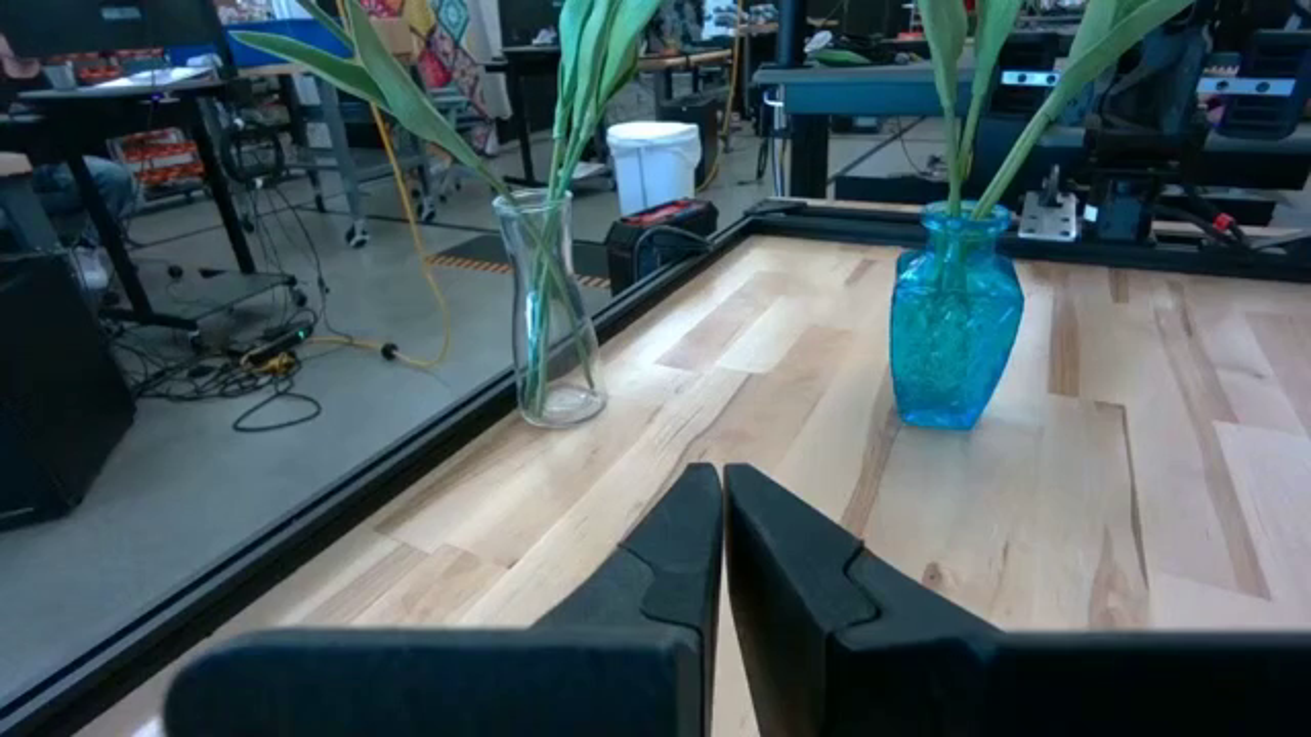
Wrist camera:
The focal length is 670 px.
<question>In a left-to-right mirrored copy of this picture, which half holds the blue vase: right or left?</question>
<answer>left</answer>
<question>Pushing it away from the image centre, which direction does the green leaf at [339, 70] go: right or left?</question>
<answer>left</answer>
<question>If a spotlight sweeping sideways lit the green leaf first and then the blue vase, which way was it moving, right or left?</question>
<answer>right</answer>
<question>With y growing downward, would a filter keeping objects whose y is greater than the y of the blue vase keep the green leaf?</question>
<answer>no</answer>
